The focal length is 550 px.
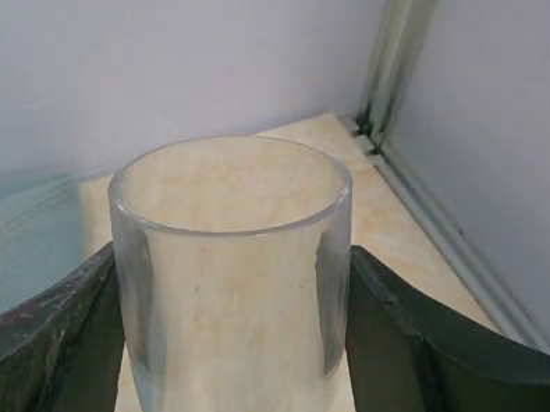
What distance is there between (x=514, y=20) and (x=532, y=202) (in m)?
0.141

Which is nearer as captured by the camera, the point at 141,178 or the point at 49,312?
the point at 49,312

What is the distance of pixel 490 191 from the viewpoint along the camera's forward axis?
47.3cm

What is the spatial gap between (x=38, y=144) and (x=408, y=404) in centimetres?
41.8

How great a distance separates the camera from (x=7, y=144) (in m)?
0.425

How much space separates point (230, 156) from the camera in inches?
6.03

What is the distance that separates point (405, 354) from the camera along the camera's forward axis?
3.52 inches

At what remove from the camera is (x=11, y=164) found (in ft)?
1.448

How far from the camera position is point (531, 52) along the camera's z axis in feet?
1.272

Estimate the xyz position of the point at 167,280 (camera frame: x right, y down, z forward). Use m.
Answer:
(-0.021, 0.015, 0.107)

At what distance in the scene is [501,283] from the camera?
0.486 metres

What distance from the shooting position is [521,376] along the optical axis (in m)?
0.065

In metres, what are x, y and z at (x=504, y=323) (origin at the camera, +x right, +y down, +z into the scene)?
(0.178, 0.091, 0.432)

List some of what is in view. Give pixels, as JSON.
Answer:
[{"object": "wine glass", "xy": [229, 219]}]

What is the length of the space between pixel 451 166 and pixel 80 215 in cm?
33.1

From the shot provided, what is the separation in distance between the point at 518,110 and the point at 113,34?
0.310 m

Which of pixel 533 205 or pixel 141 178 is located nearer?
pixel 141 178
